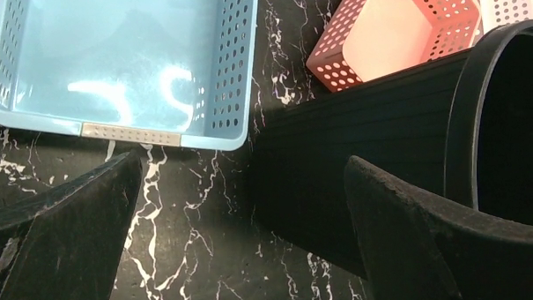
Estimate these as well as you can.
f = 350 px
Prompt: Going sideways, which direction moves the gripper toward the large container at (446, 123): right or left?
Response: right

Prompt: Given the location of the blue basket at (122, 40), what camera-frame translation (left/right, up/down, forward/back) would bring the large container at (446, 123) to it?
Response: left 24.9 cm, up 8.4 cm and forward 15.4 cm

